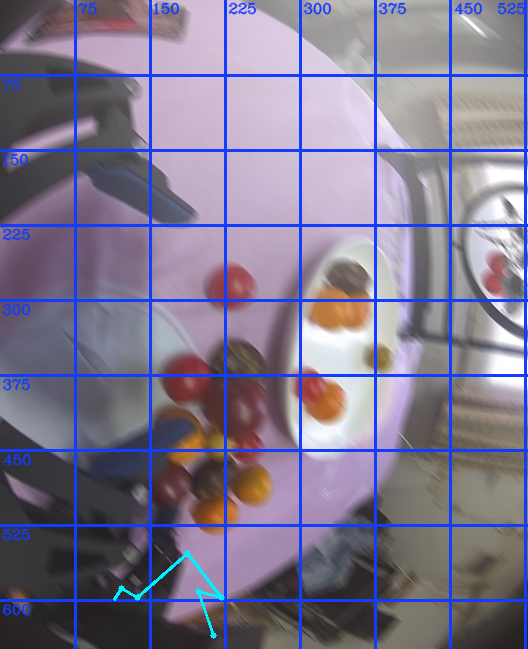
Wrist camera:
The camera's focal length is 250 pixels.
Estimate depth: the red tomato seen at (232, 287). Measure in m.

0.160 m

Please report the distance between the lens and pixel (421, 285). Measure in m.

0.394 m

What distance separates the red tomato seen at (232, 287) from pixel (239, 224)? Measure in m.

0.058 m

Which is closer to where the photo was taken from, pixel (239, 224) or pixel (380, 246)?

Pixel (239, 224)

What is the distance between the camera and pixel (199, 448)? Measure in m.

0.150 m

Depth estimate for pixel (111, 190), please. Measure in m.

0.071 m

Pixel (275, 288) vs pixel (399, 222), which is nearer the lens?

Pixel (275, 288)

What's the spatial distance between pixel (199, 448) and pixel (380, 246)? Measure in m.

0.347 m

